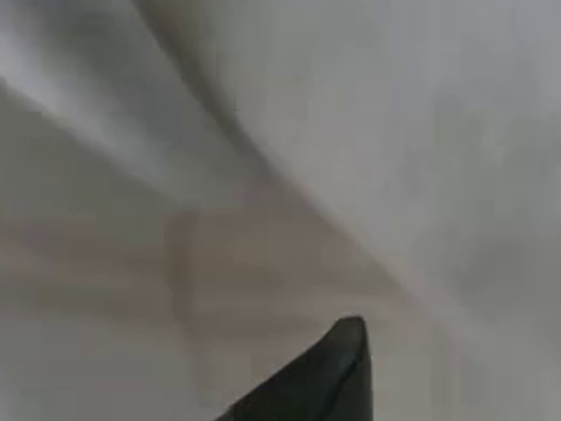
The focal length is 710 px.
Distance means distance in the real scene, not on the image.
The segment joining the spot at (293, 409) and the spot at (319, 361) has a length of 13 millimetres.
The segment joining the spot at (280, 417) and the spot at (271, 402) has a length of 4 millimetres.
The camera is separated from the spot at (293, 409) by 73 millimetres.
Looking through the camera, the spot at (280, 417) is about 71 millimetres away.
